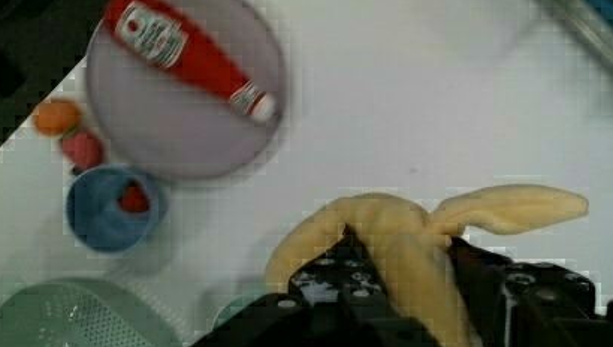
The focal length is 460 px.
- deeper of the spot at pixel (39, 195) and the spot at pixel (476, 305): spot at pixel (39, 195)
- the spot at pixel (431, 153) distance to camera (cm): 57.0
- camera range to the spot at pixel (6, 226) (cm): 57.1
